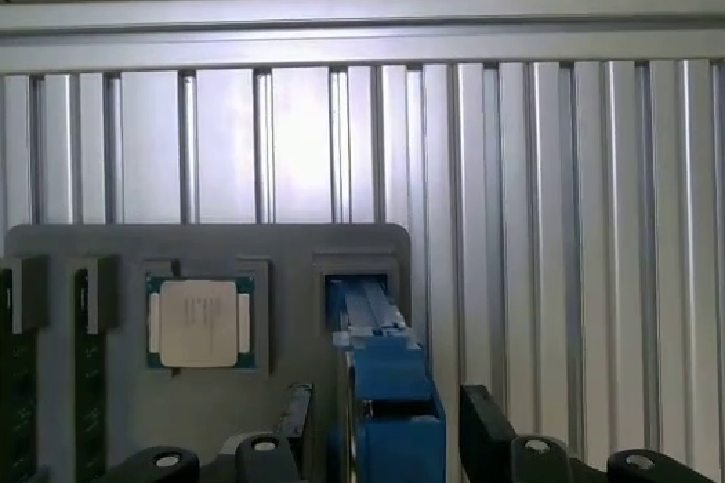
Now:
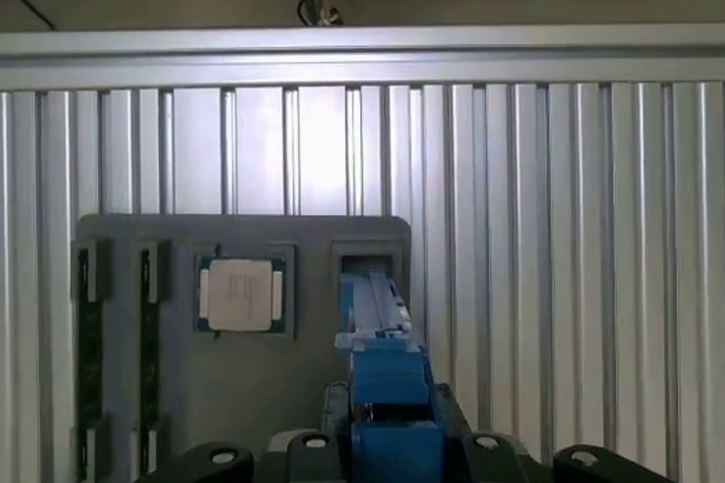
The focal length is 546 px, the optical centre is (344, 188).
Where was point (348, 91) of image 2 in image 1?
[333, 73]
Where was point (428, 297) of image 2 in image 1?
[432, 318]
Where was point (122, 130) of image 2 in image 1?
[59, 123]
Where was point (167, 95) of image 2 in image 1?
[114, 81]
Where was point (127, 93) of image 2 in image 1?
[65, 78]
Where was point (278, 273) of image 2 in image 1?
[244, 296]
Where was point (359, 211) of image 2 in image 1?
[347, 218]
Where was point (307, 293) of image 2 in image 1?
[284, 318]
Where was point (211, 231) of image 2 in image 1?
[169, 244]
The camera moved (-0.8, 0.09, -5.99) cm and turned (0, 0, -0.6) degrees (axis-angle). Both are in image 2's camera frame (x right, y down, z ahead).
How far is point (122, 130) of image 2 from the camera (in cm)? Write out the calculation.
Same point in image 1: (59, 123)
Lens distortion: small
Corrected for the turn = (59, 123) rotated by (0, 0, 0.6) degrees = (60, 120)
Shift in x = 60 - 122 = -62 px
Pixels from centre = 60 - 344 = -284 px
Depth = (focal length × move right - pixels from centre × move ahead) / shift = (546 × (-0.8) - (-284) × (-5.99)) / (-62) = (-436.8 - 1701.16) / (-62) = -2137.96 / (-62) = 34.5 cm
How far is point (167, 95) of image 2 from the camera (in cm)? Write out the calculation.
Same point in image 1: (114, 81)
Lens distortion: small
Corrected for the turn = (114, 81) rotated by (0, 0, 0.6) degrees = (115, 79)
Shift in x = 115 - 167 = -52 px
Pixels from centre = 115 - 344 = -229 px
Depth = (focal length × move right - pixels from centre × move ahead) / shift = (546 × (-0.8) - (-229) × (-5.99)) / (-52) = (-436.8 - 1371.71) / (-52) = -1808.51 / (-52) = 34.8 cm
